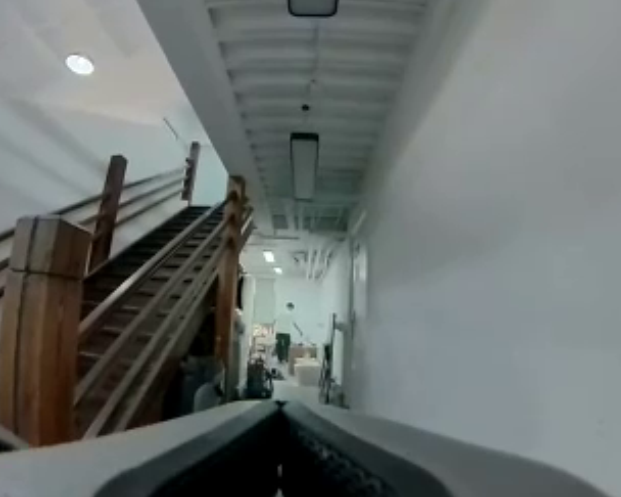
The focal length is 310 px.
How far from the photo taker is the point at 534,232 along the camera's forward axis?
0.703 m

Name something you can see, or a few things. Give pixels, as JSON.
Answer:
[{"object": "wooden staircase", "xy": [109, 287]}]

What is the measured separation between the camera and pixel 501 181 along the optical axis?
2.802 feet

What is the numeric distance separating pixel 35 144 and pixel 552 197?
3.703 meters

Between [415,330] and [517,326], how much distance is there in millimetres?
856

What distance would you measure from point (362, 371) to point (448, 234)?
2111 millimetres

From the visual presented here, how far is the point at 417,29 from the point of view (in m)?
1.496

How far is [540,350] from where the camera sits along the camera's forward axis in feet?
2.112

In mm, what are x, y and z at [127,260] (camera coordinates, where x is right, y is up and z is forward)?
(-2256, -153, 3457)

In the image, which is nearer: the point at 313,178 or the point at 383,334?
the point at 383,334

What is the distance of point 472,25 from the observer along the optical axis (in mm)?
918

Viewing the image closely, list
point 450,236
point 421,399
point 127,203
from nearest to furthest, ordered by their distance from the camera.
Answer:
point 450,236 < point 421,399 < point 127,203

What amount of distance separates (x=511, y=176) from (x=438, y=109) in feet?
2.217

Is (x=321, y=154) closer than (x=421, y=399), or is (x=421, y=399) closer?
(x=421, y=399)

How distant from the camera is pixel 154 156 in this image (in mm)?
4295

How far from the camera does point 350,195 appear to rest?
348.1 cm

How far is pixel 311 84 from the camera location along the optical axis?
2.020 m

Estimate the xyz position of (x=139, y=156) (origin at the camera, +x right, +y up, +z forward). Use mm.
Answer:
(-2431, 1339, 3972)
